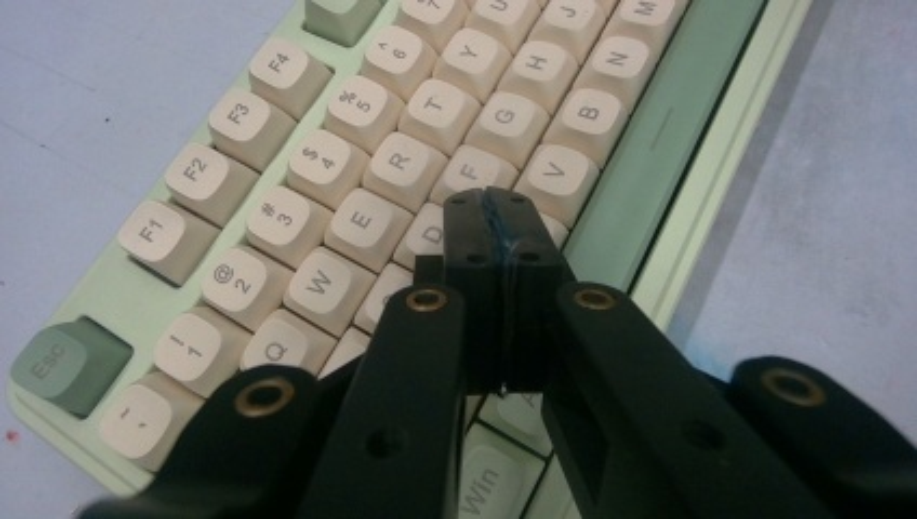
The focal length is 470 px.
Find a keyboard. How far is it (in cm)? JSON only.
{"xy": [580, 102], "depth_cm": 12.2}
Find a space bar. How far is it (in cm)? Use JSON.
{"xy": [608, 243], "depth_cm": 11.0}
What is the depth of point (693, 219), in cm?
11.6
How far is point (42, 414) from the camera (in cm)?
11.6
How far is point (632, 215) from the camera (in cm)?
11.1
